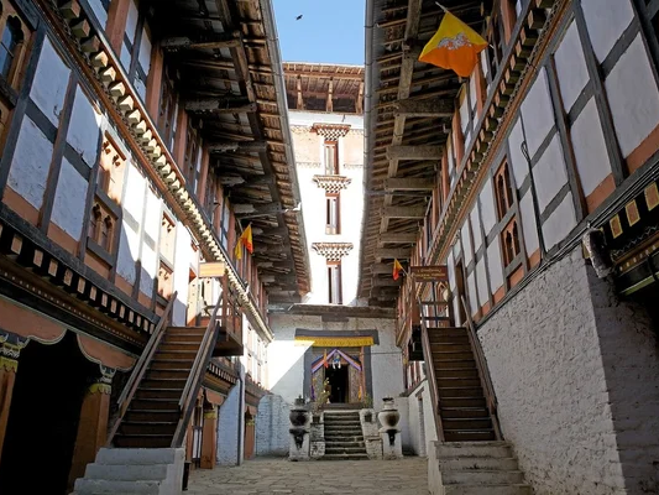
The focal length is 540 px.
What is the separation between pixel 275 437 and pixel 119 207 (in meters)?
15.1

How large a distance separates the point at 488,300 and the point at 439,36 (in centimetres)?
486

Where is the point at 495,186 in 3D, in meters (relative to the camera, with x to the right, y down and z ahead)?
(3.00, -1.11, 9.68)

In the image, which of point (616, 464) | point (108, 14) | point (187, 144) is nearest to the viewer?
point (616, 464)

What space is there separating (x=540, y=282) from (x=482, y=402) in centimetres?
339

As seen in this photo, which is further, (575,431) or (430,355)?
(430,355)

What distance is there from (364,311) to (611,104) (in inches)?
750

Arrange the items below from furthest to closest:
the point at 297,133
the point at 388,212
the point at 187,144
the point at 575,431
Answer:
the point at 297,133
the point at 388,212
the point at 187,144
the point at 575,431

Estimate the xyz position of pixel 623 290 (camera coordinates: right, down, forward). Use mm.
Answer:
(3126, 453, 5670)

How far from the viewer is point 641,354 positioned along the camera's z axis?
18.3 feet

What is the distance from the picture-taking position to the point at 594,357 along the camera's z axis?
5.75 metres

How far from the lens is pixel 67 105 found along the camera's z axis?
693 cm

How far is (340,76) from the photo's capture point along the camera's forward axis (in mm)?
27230

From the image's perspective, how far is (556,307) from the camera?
6.74m

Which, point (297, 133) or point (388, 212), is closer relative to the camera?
point (388, 212)

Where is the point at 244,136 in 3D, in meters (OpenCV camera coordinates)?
(-2.14, -2.78, 13.48)

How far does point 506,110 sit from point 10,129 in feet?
23.0

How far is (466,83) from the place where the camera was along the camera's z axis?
450 inches

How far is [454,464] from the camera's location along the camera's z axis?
26.3 ft

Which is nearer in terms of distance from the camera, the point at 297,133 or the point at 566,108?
the point at 566,108

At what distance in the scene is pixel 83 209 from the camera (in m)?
7.48

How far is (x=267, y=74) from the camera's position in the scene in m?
11.2

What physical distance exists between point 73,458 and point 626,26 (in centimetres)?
872
